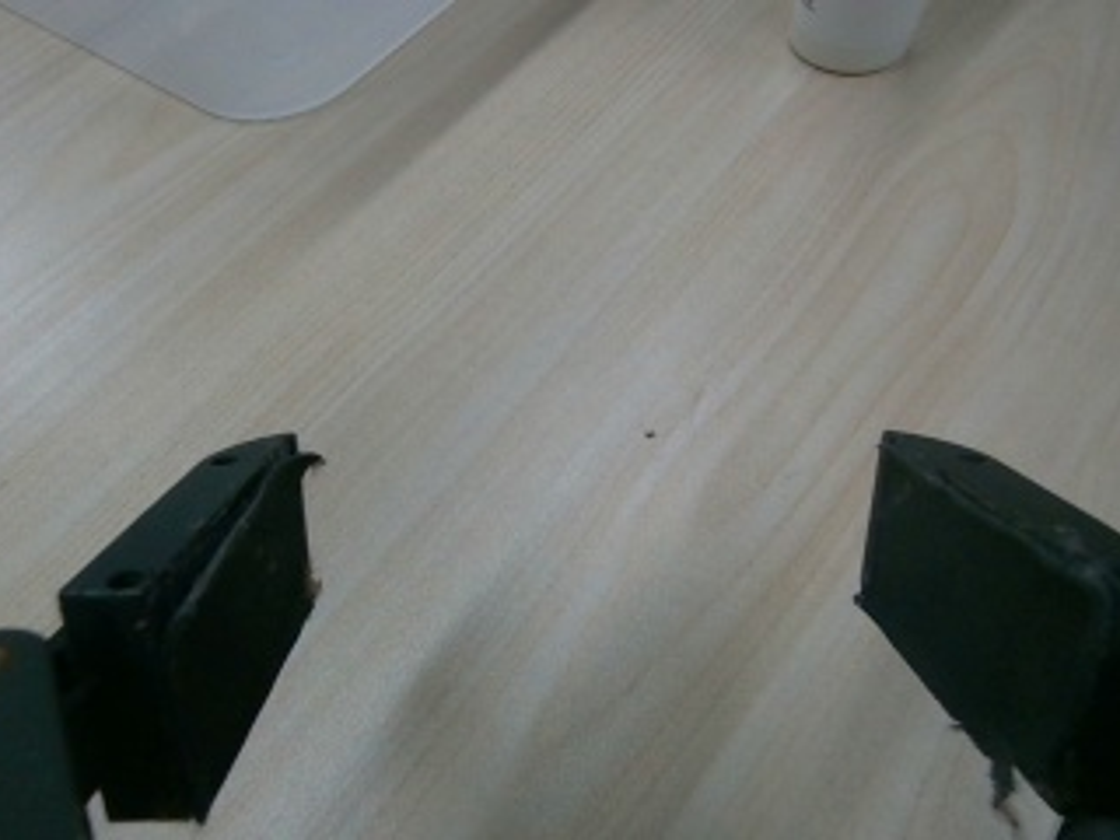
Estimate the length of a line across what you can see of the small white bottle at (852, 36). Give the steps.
Physical size: about 2.9 cm
Endpoints: (792, 36), (911, 36)
Size in the image = 911 - 792 = 119 px
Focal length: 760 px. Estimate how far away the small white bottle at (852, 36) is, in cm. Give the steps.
Depth = focal length * physical size / size in the image = 760 * 2.9 / 119 = 18.5 cm
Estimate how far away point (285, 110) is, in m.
0.20
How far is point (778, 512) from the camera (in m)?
0.14
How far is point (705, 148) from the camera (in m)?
0.18
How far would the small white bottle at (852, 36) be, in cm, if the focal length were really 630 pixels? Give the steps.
Depth = focal length * physical size / size in the image = 630 * 2.9 / 119 = 15.4 cm
